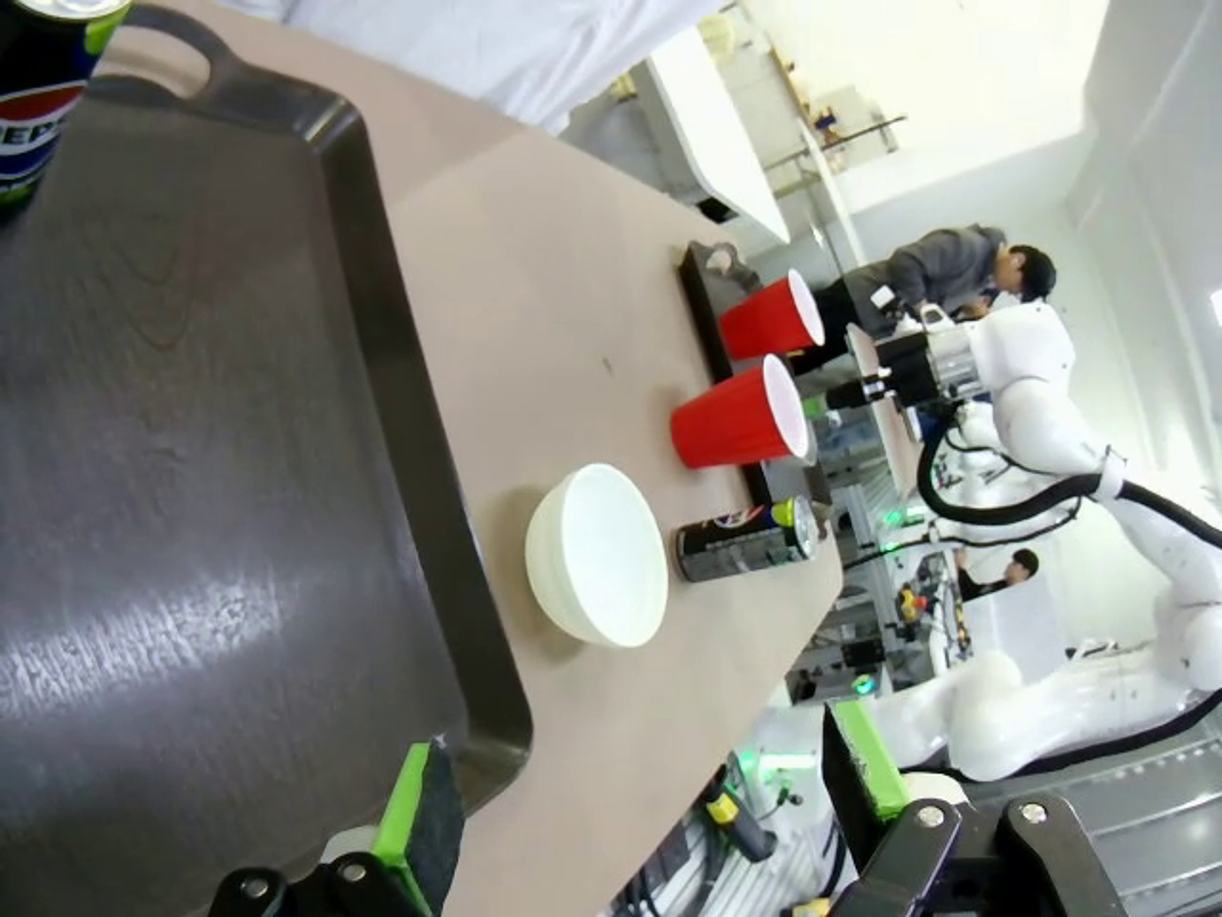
Moving the small round white bowl @ 596,554 over to the tray @ 249,606 requires a horizontal shift in the frame to the left.
the red cup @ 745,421 is the destination; in depth from the camera, the tray @ 249,606 goes farther
From the camera's view, relative to the tray @ 249,606, the red cup is on the right.
